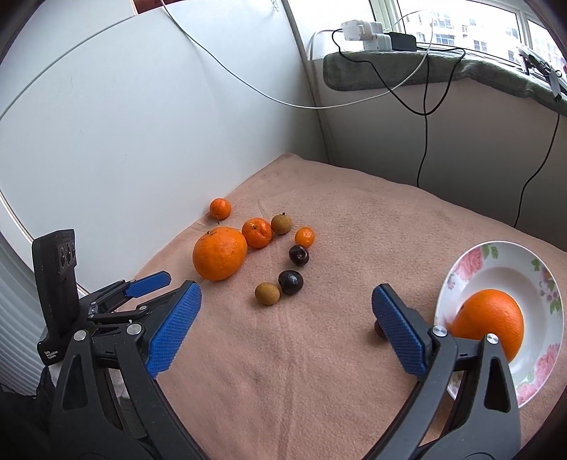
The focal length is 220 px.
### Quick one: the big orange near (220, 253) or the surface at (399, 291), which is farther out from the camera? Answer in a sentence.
The farther one is the big orange near (220, 253).

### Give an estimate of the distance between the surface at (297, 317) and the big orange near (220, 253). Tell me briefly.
Estimated: 11.2 cm.

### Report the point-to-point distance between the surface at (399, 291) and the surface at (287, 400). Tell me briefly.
15.1 cm

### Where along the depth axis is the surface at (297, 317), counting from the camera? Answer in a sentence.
It's 21.1 cm away.

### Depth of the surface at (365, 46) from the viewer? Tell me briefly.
Somewhere near 33.2 cm.

